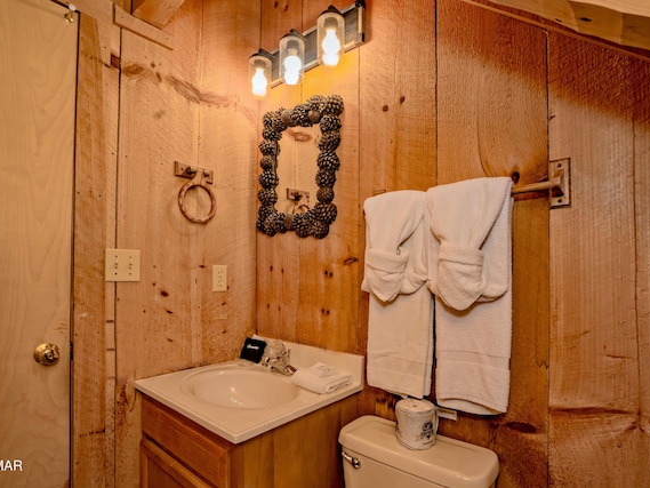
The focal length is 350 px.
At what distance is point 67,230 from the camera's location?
1178mm

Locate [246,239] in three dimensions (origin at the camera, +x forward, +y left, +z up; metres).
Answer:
(1.65, 0.36, 0.02)

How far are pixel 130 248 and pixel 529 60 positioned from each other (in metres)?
1.42

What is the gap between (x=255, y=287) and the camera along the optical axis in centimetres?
167

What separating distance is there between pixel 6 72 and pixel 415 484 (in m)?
1.62

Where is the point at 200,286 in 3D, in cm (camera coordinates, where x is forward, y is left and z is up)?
(150, 52, -18)

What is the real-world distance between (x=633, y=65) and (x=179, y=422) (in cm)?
154

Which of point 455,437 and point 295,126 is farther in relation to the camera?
point 295,126

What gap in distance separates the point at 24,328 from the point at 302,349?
892 mm

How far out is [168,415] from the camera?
1.16 meters

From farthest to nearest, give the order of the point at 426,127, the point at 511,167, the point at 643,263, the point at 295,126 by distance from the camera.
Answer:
the point at 295,126, the point at 426,127, the point at 511,167, the point at 643,263

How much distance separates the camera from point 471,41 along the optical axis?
1055 mm

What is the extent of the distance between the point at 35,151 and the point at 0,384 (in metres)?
0.70

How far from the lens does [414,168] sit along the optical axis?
1.17 meters

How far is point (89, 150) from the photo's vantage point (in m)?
1.23

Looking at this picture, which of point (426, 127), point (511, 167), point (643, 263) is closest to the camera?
point (643, 263)

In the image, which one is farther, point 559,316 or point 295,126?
point 295,126

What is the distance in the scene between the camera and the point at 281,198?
157 cm

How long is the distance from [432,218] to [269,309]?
0.90 m

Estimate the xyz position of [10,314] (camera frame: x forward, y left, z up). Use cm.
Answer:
(107, 92, -21)

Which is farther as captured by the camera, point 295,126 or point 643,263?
point 295,126

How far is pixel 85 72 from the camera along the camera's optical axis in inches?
47.9

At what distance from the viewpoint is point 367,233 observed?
3.87 feet
